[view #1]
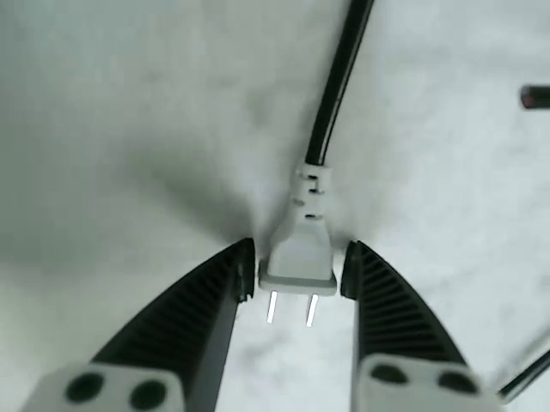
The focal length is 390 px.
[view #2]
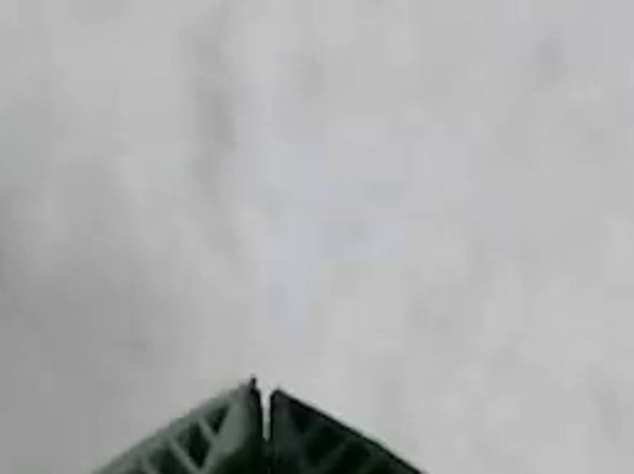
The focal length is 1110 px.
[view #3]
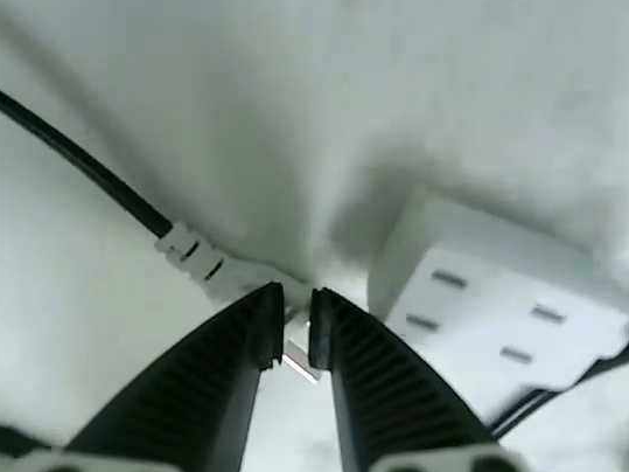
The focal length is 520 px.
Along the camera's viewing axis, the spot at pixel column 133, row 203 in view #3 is 4.6 inches out.
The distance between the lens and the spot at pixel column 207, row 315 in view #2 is 6.6 inches.
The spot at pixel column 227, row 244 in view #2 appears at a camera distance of 6.6 inches.
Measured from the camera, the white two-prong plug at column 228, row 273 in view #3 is 5.0 inches away.
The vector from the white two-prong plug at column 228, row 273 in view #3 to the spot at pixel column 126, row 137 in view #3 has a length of 1.5 inches.
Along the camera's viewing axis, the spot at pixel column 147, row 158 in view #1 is 4.7 inches out.
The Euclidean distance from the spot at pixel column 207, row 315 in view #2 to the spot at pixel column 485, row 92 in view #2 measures 2.1 inches.
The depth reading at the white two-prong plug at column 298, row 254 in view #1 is 5.0 inches.
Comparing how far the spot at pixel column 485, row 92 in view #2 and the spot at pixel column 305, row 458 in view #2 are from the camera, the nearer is the spot at pixel column 305, row 458 in view #2.
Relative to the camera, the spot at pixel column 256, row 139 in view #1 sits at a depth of 4.6 inches.
